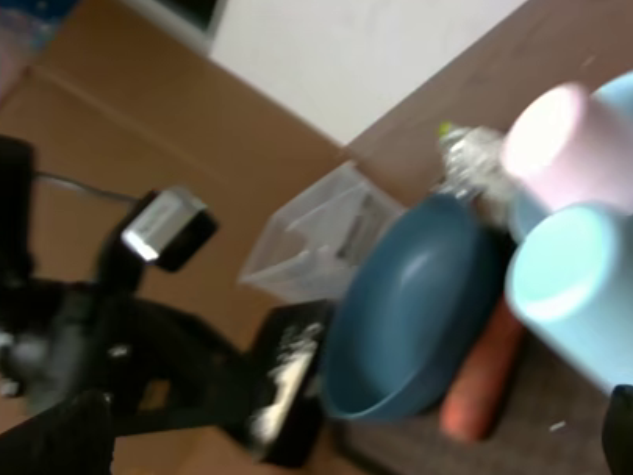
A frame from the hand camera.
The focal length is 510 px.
<question>How much distance separates the camera from point (49, 425)?
A: 5.1 cm
B: 3.3 cm
C: 2.1 cm
D: 7.9 cm</question>
<answer>D</answer>
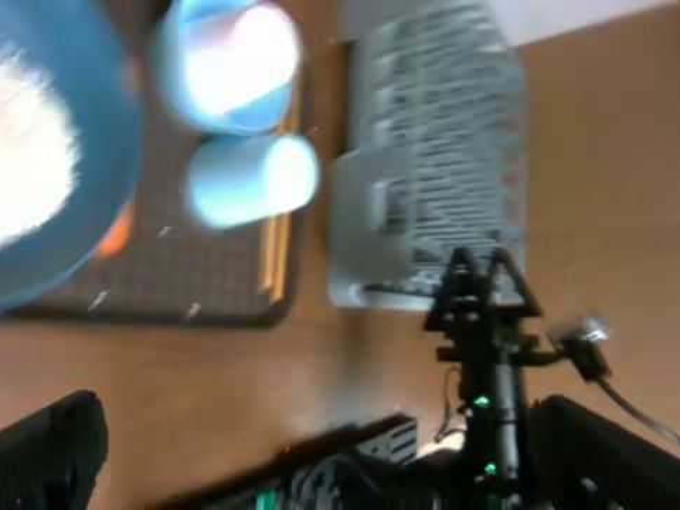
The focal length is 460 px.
<question>How much distance separates the camera from point (587, 199)?
A: 95.4 cm
B: 253.4 cm
C: 155.5 cm</question>
<answer>A</answer>
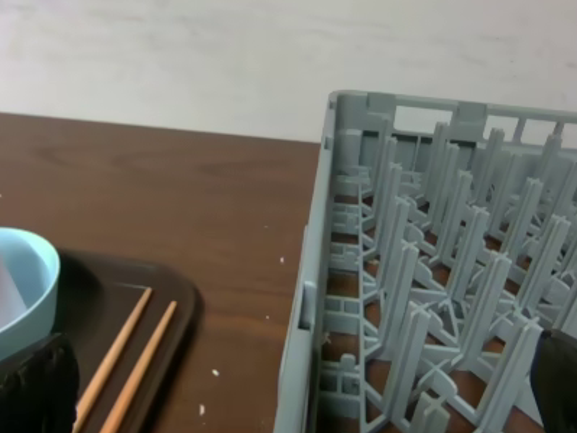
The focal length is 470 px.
<question>How much distance separates the camera from point (396, 157)?
A: 79.8 cm
B: 51.6 cm</question>
<answer>B</answer>
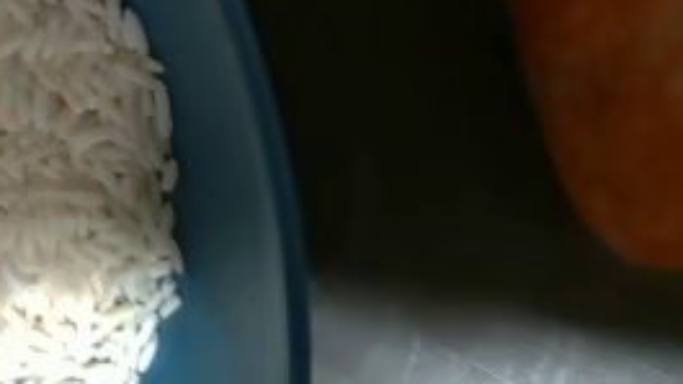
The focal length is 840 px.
<question>How much distance separates the camera from point (534, 11)?
A: 34.6 cm
B: 8.9 cm
C: 17.5 cm</question>
<answer>B</answer>
